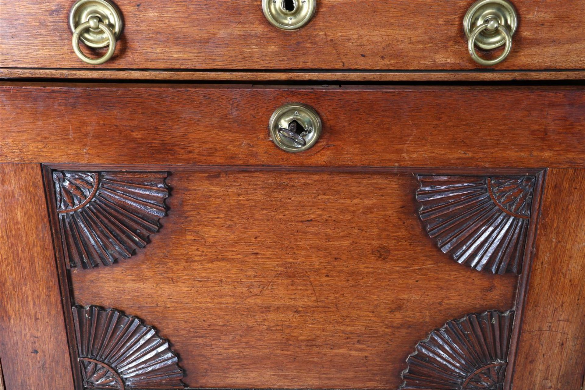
camera depth of the spot at (357, 322): 675 mm.
viewer distance to the lock plate at pixel (299, 125): 620 mm.
range to the brass ring at pixel (85, 57): 575 mm.
the carved fanlight corner ornament at pixel (478, 218) camera distance: 638 mm.
depth to the spot at (303, 198): 636 mm.
